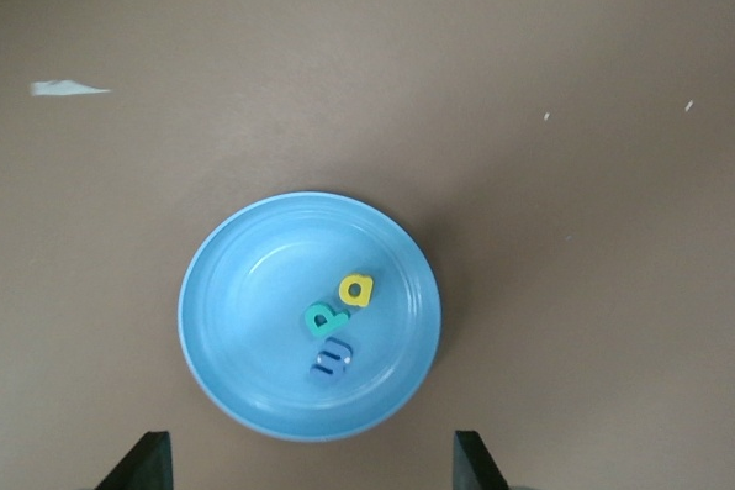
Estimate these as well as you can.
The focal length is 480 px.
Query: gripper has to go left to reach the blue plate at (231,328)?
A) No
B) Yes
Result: B
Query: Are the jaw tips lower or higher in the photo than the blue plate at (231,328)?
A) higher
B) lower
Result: B
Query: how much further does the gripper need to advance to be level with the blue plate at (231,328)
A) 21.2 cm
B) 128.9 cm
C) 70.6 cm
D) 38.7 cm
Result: A
